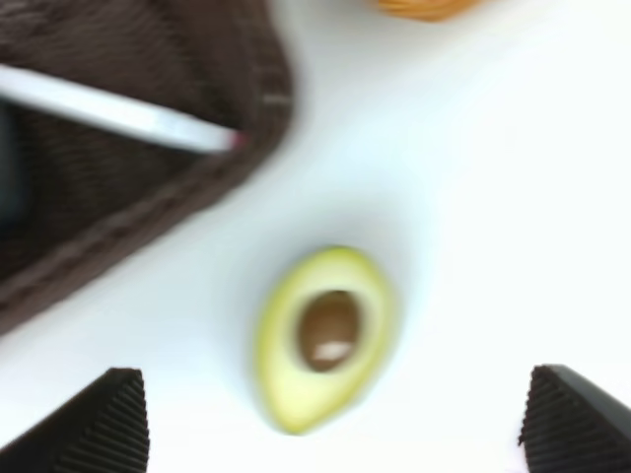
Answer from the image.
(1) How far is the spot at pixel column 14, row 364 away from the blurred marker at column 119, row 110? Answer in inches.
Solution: about 5.6 in
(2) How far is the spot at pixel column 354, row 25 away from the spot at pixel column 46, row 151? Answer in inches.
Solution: about 6.7 in
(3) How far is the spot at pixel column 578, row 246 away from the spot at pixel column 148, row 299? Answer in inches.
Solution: about 8.8 in
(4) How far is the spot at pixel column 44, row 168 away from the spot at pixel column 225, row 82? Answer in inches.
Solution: about 4.0 in
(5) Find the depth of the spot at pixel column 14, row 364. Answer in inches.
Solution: about 12.4 in
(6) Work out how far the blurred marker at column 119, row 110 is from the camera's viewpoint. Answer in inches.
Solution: about 11.5 in
